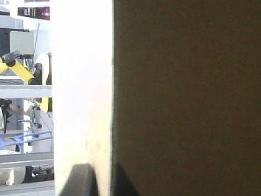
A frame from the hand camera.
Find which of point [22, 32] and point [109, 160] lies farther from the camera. point [22, 32]
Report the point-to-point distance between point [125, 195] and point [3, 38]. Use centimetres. 524.2 cm
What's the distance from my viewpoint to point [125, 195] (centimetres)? 9.4 cm
